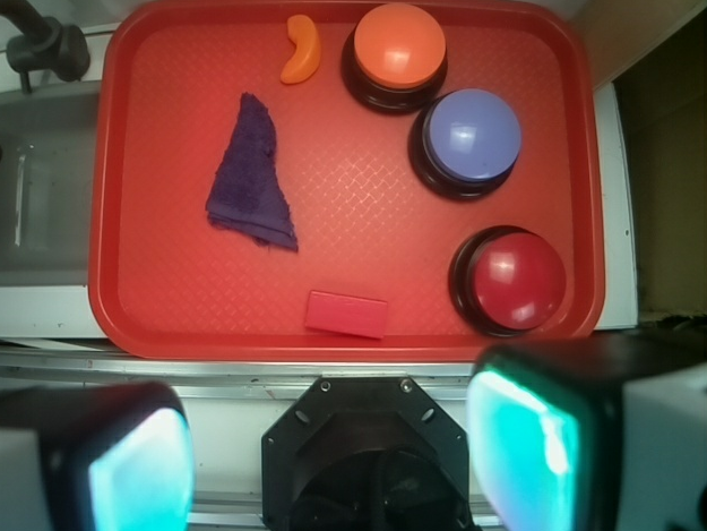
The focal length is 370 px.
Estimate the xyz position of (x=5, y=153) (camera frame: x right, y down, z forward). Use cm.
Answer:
(-30.3, -9.9, 28.5)

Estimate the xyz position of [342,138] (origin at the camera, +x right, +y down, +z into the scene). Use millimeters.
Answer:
(-9, -104, 306)

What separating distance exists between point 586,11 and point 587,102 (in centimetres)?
7.8

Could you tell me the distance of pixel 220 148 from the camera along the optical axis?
297 millimetres

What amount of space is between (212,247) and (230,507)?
205mm

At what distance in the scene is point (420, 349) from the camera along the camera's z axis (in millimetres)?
290

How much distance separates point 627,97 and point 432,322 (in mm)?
279

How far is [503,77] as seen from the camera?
1.047 feet

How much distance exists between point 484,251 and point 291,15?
25.1 centimetres

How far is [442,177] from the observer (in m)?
0.288

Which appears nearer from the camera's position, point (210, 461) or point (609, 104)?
point (210, 461)

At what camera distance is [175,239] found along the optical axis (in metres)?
0.288

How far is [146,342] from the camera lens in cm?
27.1

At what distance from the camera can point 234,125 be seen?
29.9 centimetres

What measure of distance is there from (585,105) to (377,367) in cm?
27.2

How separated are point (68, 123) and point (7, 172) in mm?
70

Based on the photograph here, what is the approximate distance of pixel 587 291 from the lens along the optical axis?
30.2cm

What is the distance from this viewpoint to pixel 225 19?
301 mm

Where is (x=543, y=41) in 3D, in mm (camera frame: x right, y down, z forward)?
(169, -198, 322)
